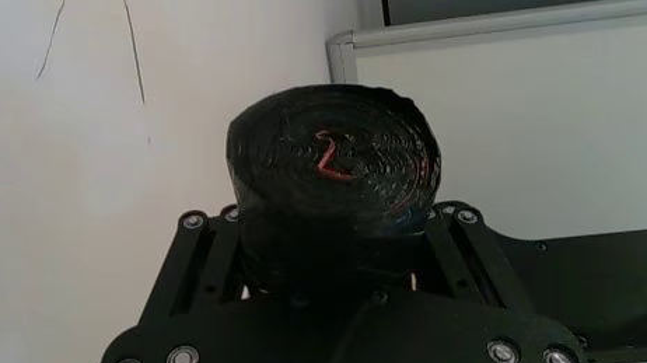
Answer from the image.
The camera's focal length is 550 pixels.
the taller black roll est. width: 4.6 centimeters
